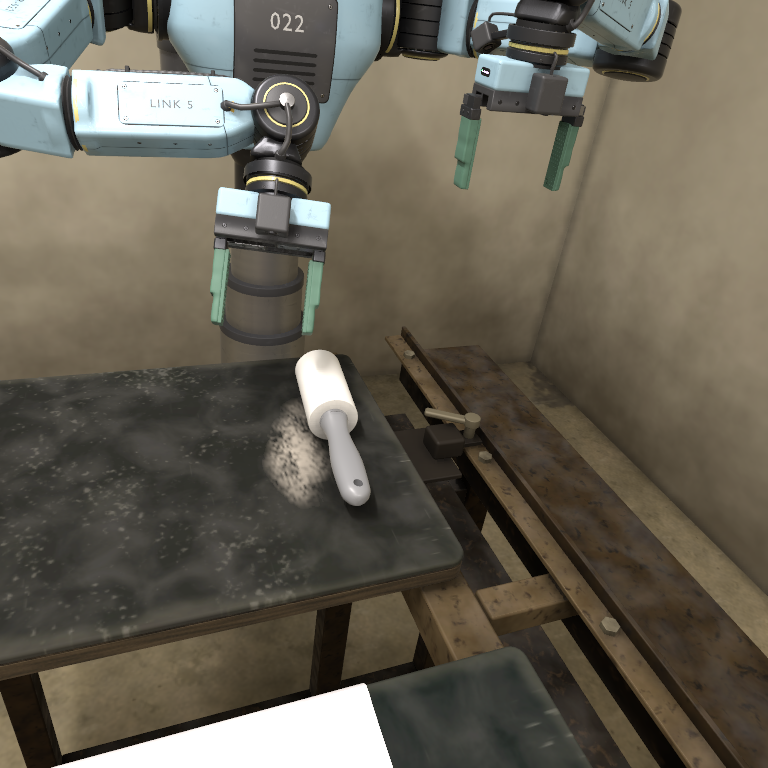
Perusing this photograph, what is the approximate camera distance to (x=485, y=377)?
0.891 meters

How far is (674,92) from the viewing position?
1738 millimetres

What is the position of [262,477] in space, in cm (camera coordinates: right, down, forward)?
(-11.6, 8.9, 60.8)

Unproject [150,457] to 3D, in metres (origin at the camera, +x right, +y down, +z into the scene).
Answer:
(-0.225, 0.071, 0.612)

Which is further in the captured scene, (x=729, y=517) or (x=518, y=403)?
(x=729, y=517)

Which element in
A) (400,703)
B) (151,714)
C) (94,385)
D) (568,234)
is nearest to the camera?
(400,703)

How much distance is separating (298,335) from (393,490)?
24.32 inches

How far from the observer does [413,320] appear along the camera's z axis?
2196 mm

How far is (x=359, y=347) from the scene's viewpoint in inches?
85.82

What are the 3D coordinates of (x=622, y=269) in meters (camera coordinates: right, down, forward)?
(0.743, -0.357, 1.983)

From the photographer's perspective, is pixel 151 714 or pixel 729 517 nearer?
pixel 151 714

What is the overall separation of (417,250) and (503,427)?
1.347m

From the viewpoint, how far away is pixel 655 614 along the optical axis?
0.575m

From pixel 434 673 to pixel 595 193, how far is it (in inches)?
75.66

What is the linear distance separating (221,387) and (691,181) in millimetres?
1517

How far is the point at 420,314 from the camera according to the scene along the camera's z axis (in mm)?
2193

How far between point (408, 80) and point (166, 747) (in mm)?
1731

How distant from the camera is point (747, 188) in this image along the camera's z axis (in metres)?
1.560

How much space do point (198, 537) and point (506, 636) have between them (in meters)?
0.346

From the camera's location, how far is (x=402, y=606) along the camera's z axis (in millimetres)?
1449

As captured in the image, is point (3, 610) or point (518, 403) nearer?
point (3, 610)

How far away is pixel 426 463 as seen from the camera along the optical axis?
0.686 m

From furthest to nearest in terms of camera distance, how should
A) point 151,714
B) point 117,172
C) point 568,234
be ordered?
point 568,234, point 117,172, point 151,714
